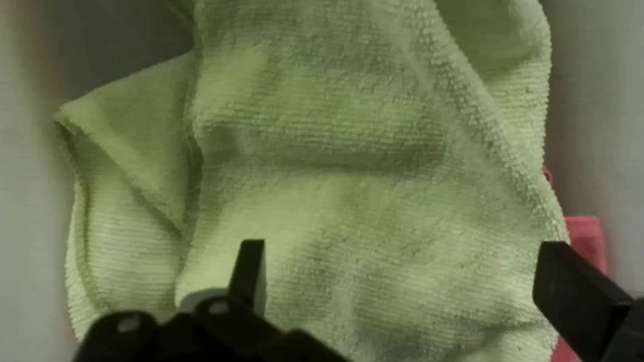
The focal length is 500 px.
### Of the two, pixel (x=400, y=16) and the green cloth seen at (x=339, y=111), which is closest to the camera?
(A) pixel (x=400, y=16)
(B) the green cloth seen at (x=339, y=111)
A

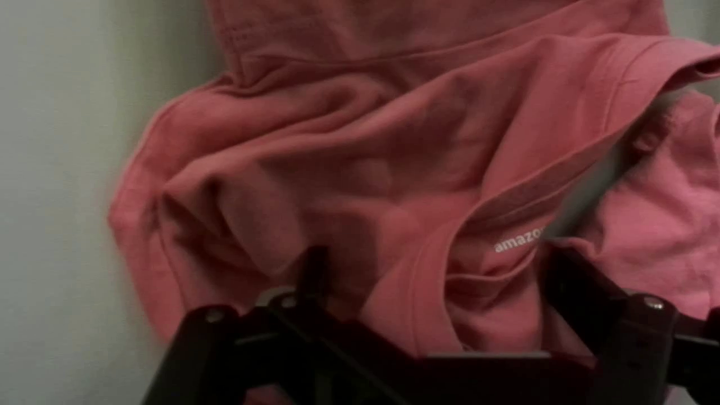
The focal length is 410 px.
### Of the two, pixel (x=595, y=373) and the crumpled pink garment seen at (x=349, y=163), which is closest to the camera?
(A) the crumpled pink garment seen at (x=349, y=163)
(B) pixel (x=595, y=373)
B

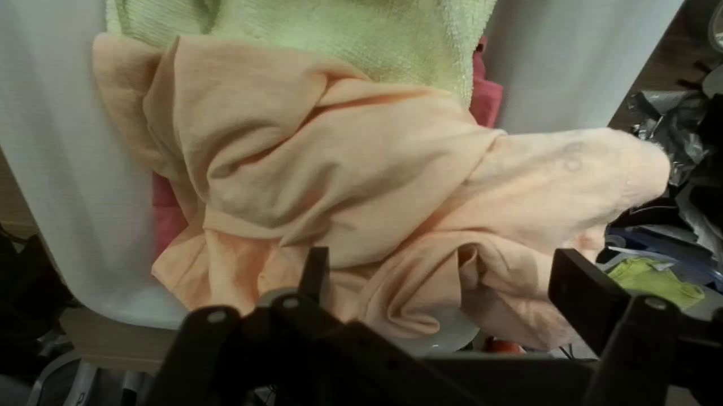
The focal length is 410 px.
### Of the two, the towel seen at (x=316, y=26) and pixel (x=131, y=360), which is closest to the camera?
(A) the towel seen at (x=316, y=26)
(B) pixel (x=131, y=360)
A

